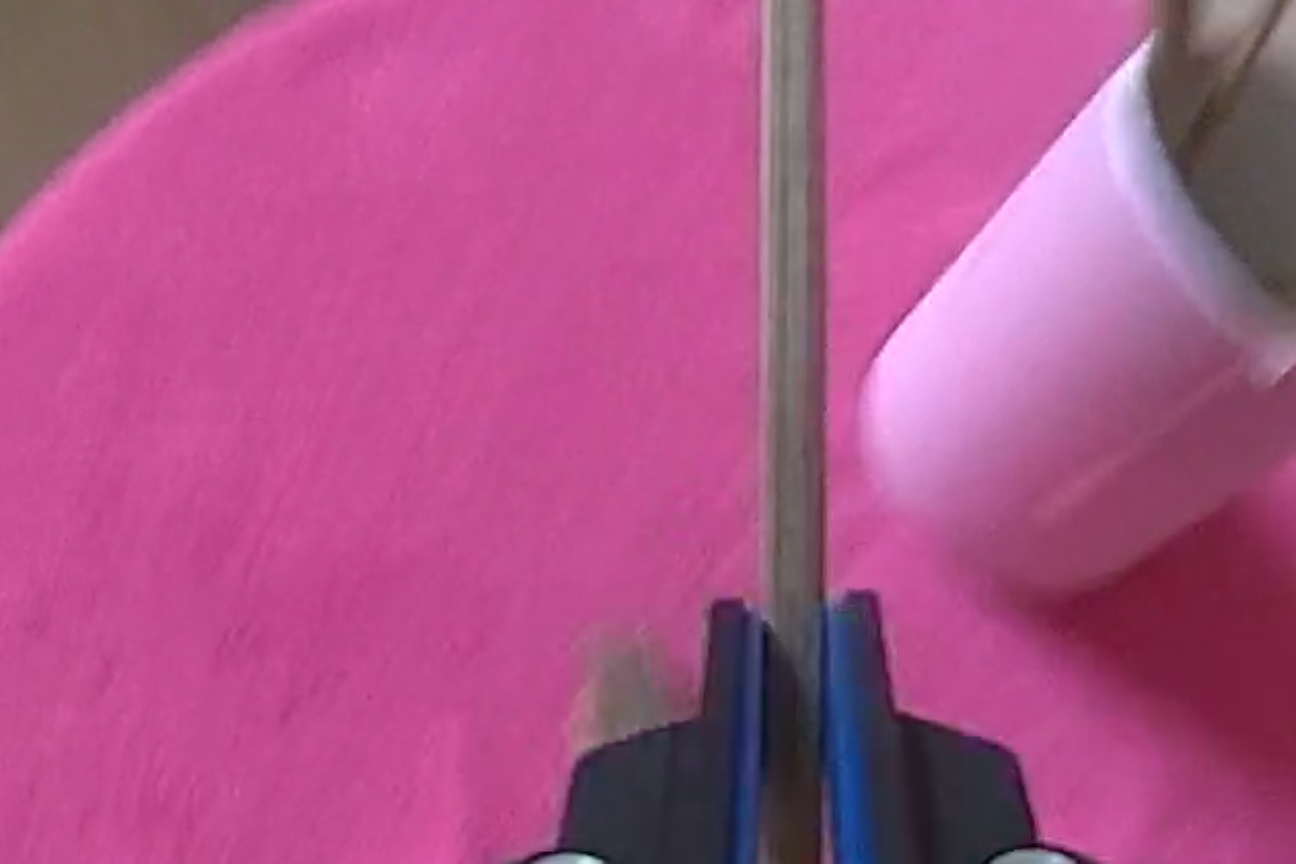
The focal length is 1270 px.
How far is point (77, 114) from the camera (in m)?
1.030
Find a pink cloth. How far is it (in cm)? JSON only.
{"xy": [247, 507], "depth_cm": 23.1}
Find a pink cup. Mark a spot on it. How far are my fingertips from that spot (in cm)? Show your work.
Where the fingertips would meet: at (776, 649), depth ≈ 13.1 cm
Pink cup: at (1103, 367), depth ≈ 22.7 cm
Forward = object depth - fingertip depth = 22.7 - 13.1 = 9.6 cm
Right of the fingertips ≈ 6.0 cm
Down from the fingertips ≈ -2.6 cm
Total distance = sqrt(forward^2 + right^2 + down^2) = sqrt(9.6^2 + 6.0^2 + (-2.6)^2) = 11.6 cm
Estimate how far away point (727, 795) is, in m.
0.092
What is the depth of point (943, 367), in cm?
26.9
